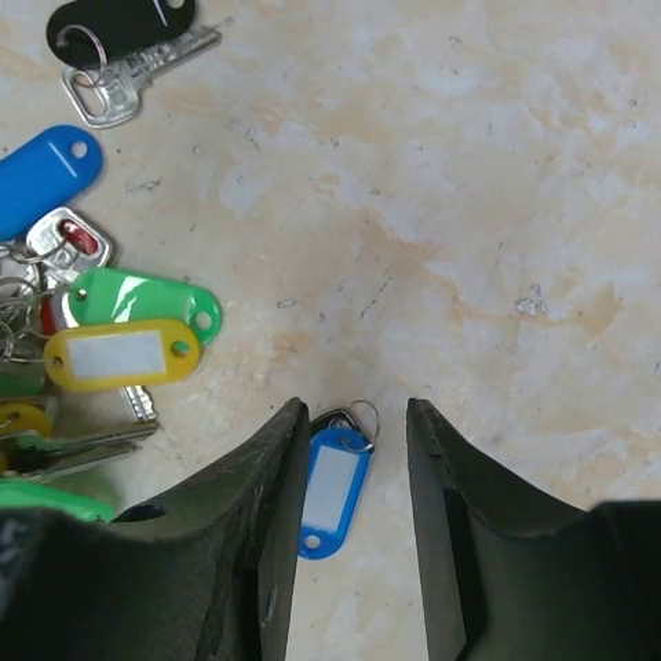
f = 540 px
**Which side of the photo is the blue tag at x=58, y=164 on, right or left?**
left

**If the camera image were mistakenly flipped horizontally, would the glossy green tag at x=106, y=295 appear to the left or right of the gripper?**
right

**Suppose two copies of the black-tagged key at x=128, y=26 slid sideways at the same speed in opposite directions. Which way, right or left, is the one that exits the photo first going?**
left

